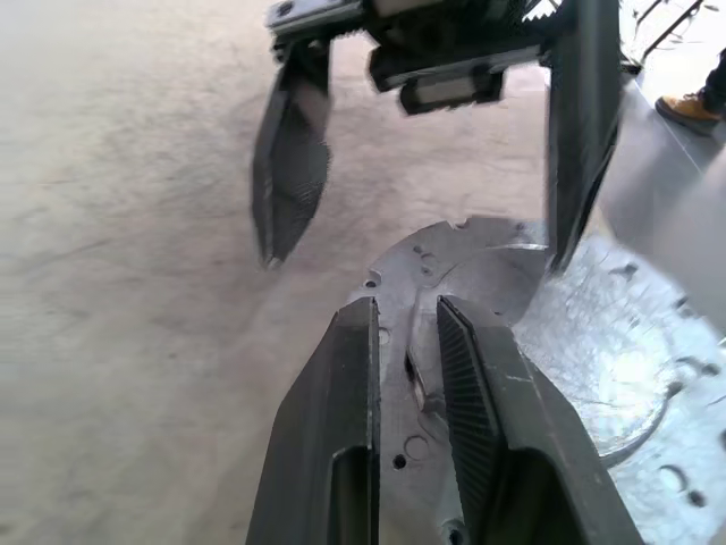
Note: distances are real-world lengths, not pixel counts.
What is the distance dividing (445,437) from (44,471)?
91 millimetres

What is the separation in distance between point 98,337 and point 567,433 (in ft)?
0.40

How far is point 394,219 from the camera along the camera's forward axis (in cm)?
17.6

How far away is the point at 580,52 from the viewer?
103 mm

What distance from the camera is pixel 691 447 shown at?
91 millimetres

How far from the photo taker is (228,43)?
259 mm

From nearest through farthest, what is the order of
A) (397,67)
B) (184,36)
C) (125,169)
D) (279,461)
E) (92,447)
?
(279,461)
(92,447)
(397,67)
(125,169)
(184,36)

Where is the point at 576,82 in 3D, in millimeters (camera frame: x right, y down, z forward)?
(48, -44, 102)

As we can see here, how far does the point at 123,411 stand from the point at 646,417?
0.402 feet

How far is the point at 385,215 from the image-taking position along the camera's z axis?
177 millimetres

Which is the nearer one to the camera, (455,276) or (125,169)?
(455,276)

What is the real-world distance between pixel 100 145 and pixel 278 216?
114mm

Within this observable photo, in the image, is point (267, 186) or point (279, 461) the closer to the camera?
point (279, 461)

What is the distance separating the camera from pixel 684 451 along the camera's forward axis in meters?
0.09

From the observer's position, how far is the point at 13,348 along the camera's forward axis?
0.12 m

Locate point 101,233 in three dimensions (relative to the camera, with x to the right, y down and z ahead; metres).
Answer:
(-0.090, -0.014, 0.152)

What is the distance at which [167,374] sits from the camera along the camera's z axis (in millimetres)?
121

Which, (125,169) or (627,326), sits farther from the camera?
(125,169)

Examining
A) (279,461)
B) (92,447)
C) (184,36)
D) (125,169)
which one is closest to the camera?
(279,461)

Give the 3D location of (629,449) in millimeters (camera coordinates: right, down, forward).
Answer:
(55, 36, 92)

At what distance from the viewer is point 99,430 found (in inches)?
4.30

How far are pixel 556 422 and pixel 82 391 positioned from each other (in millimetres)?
114

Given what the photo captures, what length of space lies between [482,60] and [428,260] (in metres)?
0.06
